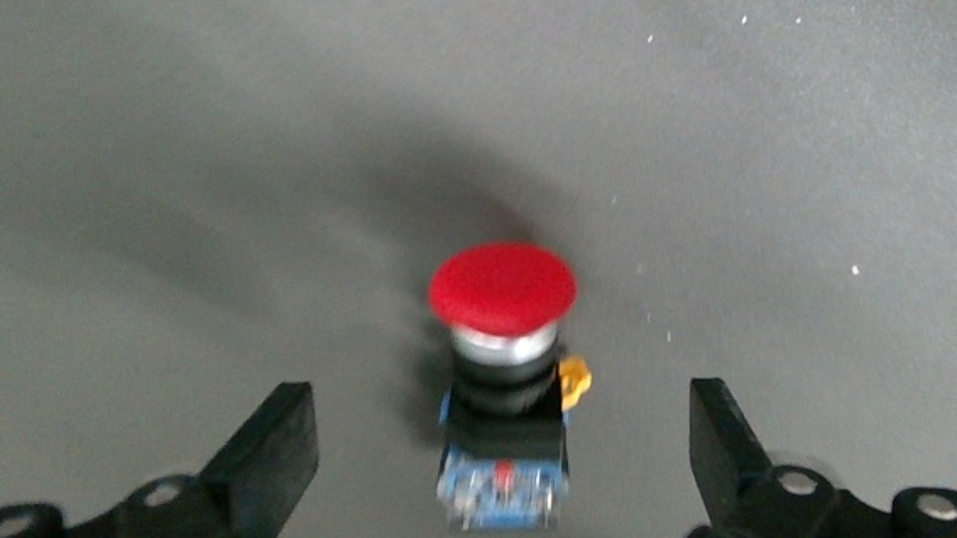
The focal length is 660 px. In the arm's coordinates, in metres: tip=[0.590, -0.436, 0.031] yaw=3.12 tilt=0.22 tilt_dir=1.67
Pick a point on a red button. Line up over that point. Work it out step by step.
Red button: at (501, 288)
Spot straight below the gripper: (506, 395)
Gap right in the image ≈ -0.001 m
Gap up in the image ≈ 0.029 m
Image right, in the arm's axes = (cos(yaw), sin(yaw)) = (cos(3.12), sin(3.12)) = (-1.000, 0.022)
Image up, in the arm's axes = (-sin(yaw), cos(yaw)) = (-0.022, -1.000)
Move = gap right · image right + gap up · image up = -0.001 · (-1.000, 0.022) + 0.029 · (-0.022, -1.000) = (0.000, -0.029) m
New position = tip + move = (0.590, -0.436) + (0.000, -0.029) = (0.590, -0.465) m
Length of the move = √(0.000² + (-0.029)²) = 0.029 m
Lined up to begin with (within 0.02 m)? 0.029 ≥ 0.02, so no
